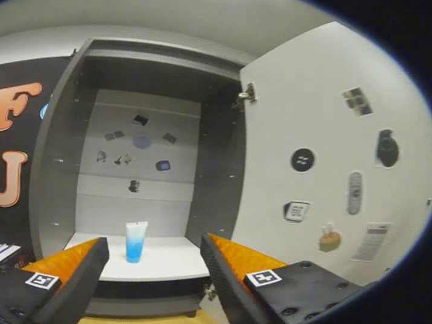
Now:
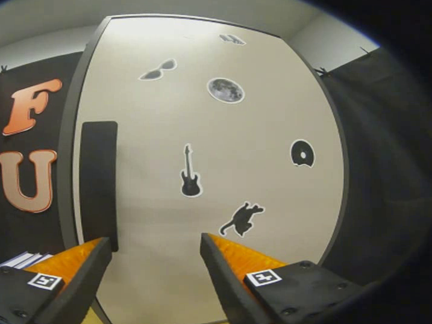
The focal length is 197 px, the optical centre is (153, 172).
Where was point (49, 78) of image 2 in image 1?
[32, 81]
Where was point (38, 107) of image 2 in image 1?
[17, 109]
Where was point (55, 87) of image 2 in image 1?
[35, 91]
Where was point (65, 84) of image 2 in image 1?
[46, 89]
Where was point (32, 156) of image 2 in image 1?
[5, 155]
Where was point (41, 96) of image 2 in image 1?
[21, 98]
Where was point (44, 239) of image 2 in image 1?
[11, 232]
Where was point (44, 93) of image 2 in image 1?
[24, 96]
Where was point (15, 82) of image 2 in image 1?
[1, 80]
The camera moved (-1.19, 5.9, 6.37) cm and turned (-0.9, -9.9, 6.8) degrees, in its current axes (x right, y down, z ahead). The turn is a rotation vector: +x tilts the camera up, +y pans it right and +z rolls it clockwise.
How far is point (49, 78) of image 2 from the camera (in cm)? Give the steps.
Match in image 1: (32, 81)
Lens distortion: too large to triangulate
Depth ≈ 78.3 cm
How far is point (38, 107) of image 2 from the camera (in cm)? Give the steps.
Match in image 1: (17, 109)
Lens distortion: too large to triangulate
Depth ≈ 76.4 cm
